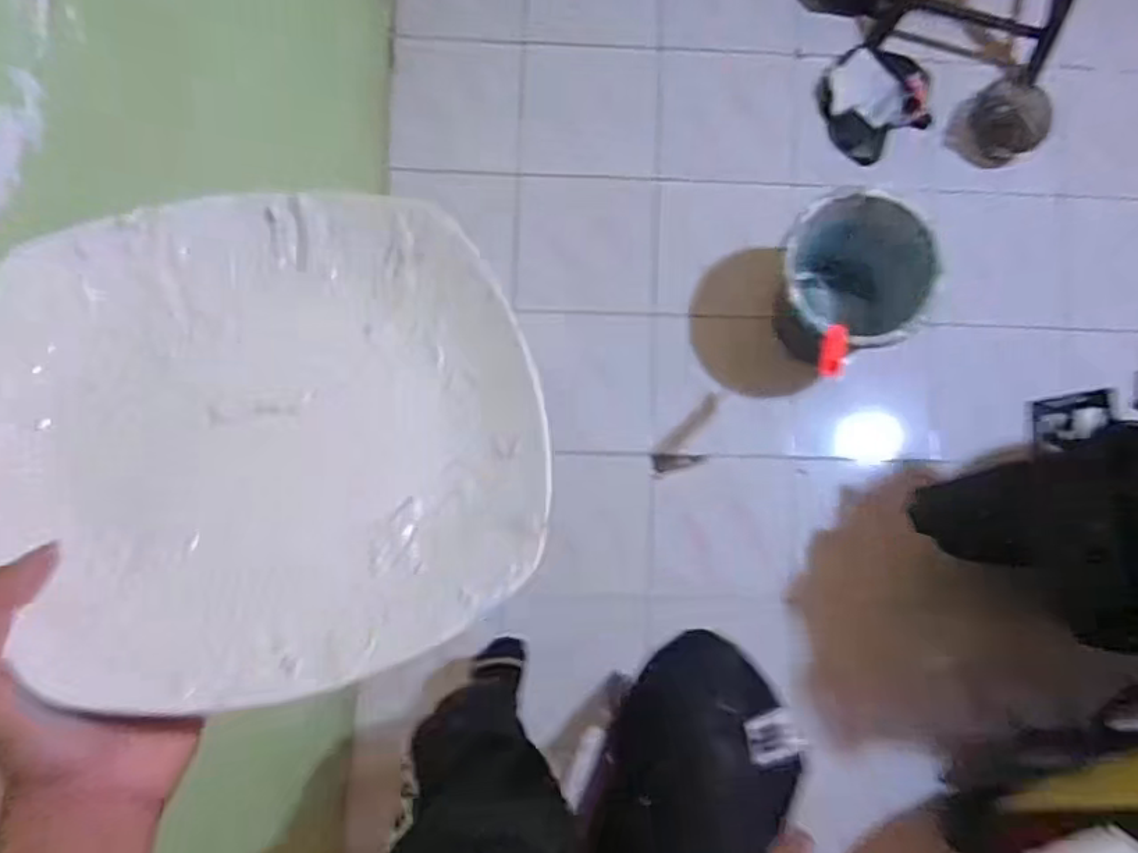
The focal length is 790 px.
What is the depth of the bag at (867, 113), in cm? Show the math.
Opposite edges: (829, 139), (926, 72)
Physical span ≈ 25.8 cm
Span in pixels = sqrt((926 - 829)^2 + (139 - 72)^2) = 118 px
Distance = focal length * physical span / span in pixels = 790 * 25.8 / 118 = 172.7 cm
